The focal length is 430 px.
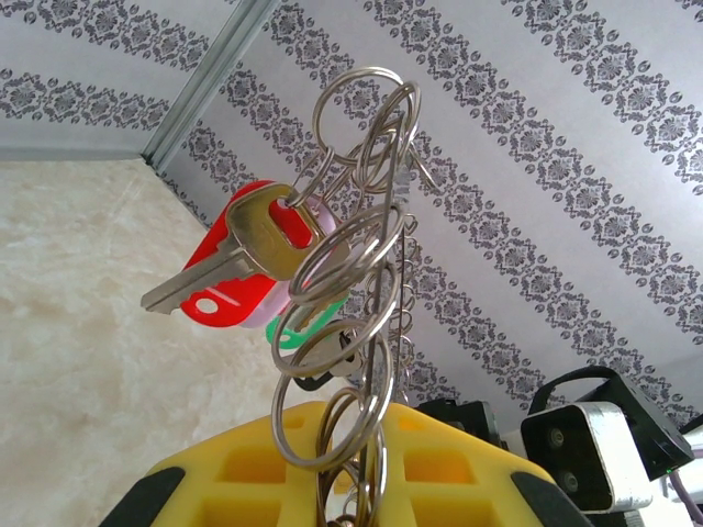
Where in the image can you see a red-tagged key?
(236, 264)

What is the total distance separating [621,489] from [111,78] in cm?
74.8

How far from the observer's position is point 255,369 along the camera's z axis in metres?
0.612

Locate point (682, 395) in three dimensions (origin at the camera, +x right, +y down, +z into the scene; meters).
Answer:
(0.525, 0.200, 0.662)

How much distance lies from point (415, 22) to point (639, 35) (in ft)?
1.008

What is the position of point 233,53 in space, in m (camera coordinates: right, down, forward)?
(-0.193, -0.374, 0.749)

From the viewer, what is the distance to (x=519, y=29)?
2.025ft

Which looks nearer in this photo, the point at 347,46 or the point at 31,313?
the point at 31,313

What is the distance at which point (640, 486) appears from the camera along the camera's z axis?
16.9cm

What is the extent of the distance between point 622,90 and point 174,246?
69.2cm

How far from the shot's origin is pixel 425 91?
2.217 ft

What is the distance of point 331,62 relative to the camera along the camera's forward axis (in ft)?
2.338

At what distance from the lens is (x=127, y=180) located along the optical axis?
70.5cm

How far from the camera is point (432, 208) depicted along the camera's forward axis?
2.343ft

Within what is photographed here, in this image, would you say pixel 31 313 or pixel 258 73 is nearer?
pixel 31 313

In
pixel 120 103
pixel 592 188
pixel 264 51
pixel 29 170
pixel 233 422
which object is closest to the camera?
pixel 233 422

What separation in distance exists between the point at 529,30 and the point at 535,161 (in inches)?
7.32

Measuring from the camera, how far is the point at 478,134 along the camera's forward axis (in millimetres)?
666
